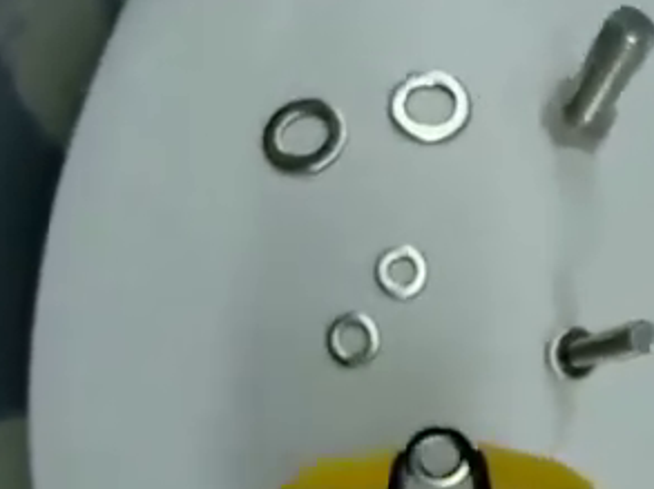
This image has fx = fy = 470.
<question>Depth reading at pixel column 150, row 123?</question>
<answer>~0.216 m</answer>
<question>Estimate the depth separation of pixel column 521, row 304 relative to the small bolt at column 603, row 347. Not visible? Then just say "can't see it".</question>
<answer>~0.049 m</answer>
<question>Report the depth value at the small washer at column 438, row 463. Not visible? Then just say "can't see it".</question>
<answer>~0.121 m</answer>
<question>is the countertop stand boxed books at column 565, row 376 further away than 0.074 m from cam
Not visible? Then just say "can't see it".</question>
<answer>can't see it</answer>
